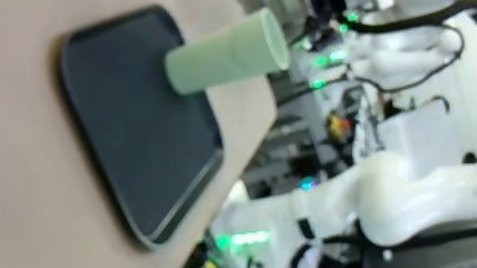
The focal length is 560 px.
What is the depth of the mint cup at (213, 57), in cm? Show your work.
Physical span ≈ 17.8 cm
Opposite edges: (166, 72), (284, 37)
Apparent span = √((284 - 166)² + (72 - 37)²) = 123 px
Distance = focal length · physical span / apparent span = 560 · 17.8 / 123 = 81.0 cm
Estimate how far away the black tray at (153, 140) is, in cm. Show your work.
Physical span ≈ 25.8 cm
Opposite edges: (104, 23), (186, 211)
Apparent span = √((186 - 104)² + (211 - 23)²) = 205 px
Distance = focal length · physical span / apparent span = 560 · 25.8 / 205 = 70.5 cm
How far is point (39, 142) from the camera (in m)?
0.51
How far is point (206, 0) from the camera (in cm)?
104.3
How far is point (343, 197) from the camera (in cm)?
112.1
